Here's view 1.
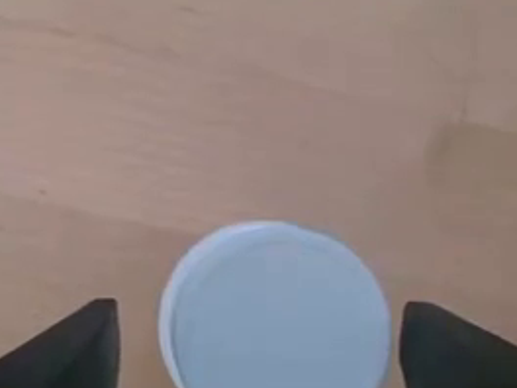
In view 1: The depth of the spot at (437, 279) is 18.1 centimeters.
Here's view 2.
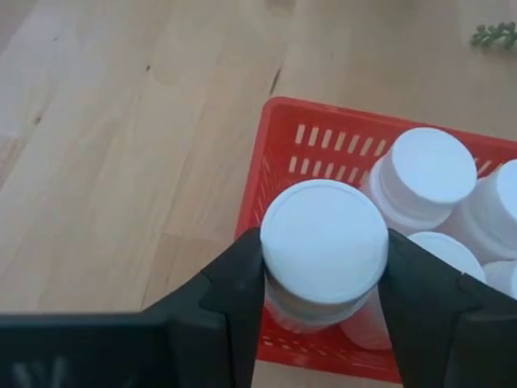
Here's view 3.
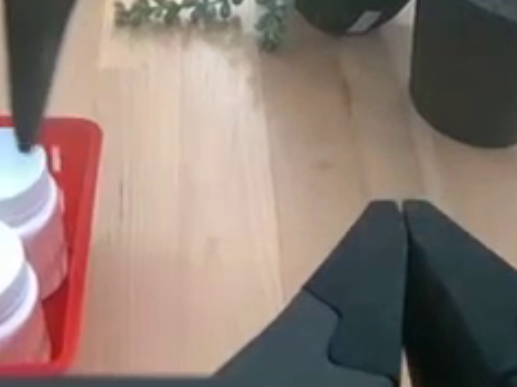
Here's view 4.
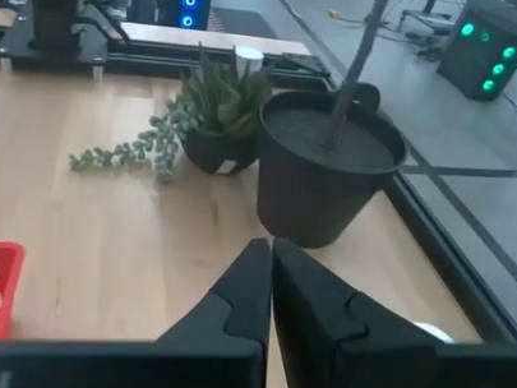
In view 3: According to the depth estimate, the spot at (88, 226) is 27.6 centimeters from the camera.
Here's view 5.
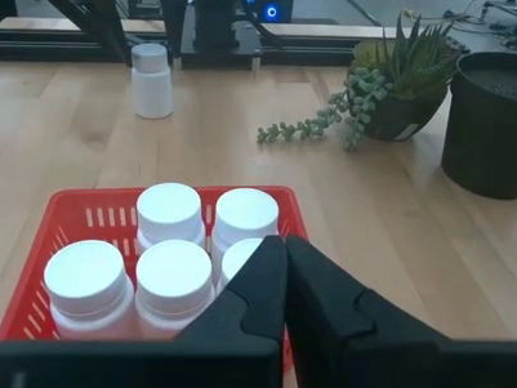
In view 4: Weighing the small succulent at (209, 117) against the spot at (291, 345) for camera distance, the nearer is the spot at (291, 345).
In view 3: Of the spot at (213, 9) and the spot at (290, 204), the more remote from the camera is the spot at (213, 9).
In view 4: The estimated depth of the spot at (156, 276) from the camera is 30.9 centimeters.
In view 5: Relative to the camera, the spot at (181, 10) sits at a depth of 42.1 centimeters.
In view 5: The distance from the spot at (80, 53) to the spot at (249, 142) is 29.9 centimeters.
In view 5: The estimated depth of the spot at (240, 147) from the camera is 42.1 centimeters.
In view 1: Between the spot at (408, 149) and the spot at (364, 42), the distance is 3.3 centimeters.
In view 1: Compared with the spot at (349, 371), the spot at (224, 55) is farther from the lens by 8.5 centimeters.
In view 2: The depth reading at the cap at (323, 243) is 10.2 centimeters.
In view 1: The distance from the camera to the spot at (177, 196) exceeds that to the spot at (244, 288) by 7.6 centimeters.
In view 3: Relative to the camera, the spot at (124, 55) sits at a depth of 42.2 centimeters.
